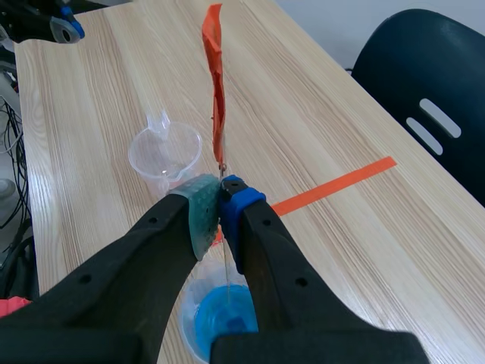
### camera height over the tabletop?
38.6 cm

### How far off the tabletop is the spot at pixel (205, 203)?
28.7 cm

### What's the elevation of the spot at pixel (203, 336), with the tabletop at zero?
2.7 cm

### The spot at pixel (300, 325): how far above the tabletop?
32.4 cm

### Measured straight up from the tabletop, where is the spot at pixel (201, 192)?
29.2 cm

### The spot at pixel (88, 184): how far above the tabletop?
0.0 cm

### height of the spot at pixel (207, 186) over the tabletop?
28.9 cm

